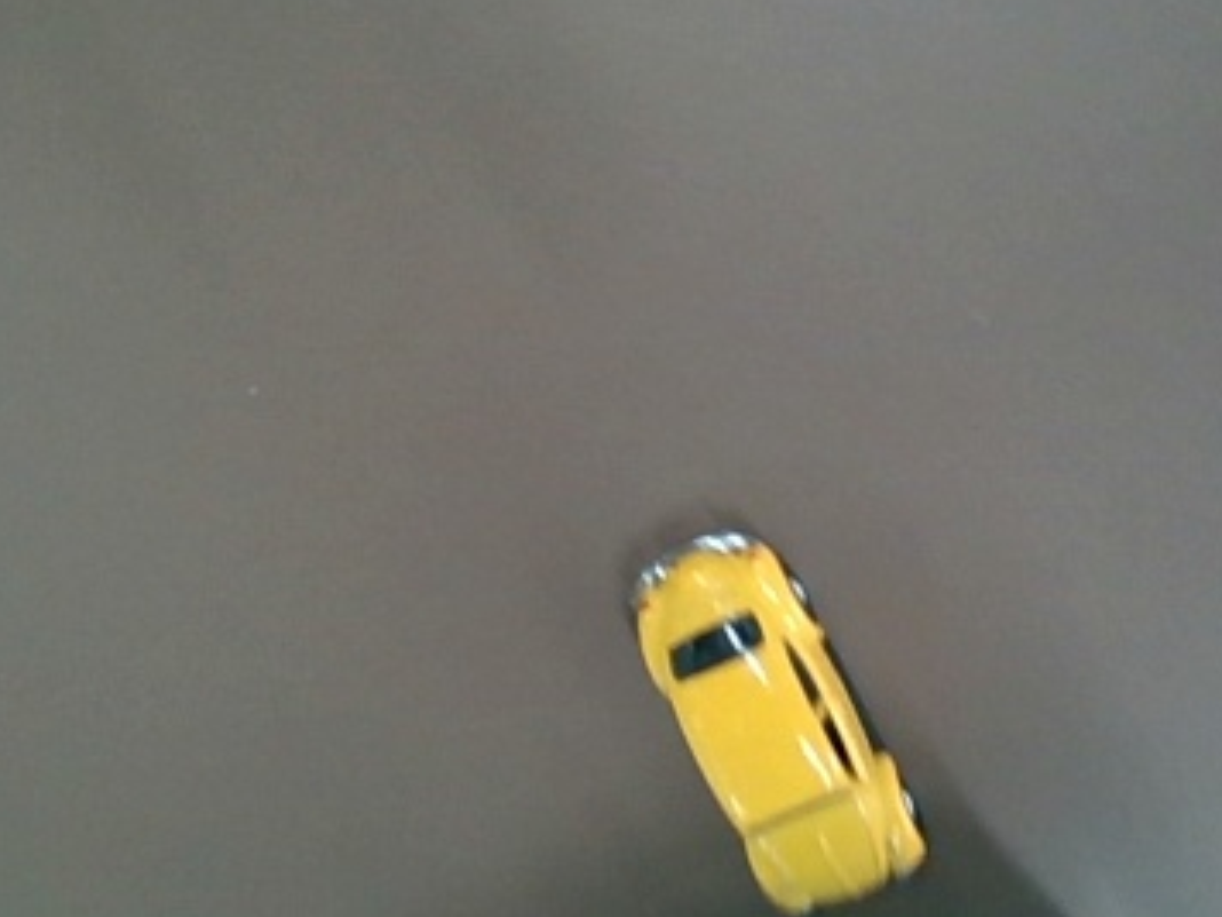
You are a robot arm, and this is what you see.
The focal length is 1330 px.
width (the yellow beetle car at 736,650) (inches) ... 1.7
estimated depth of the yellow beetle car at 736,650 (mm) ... 343
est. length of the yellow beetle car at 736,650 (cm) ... 10.7
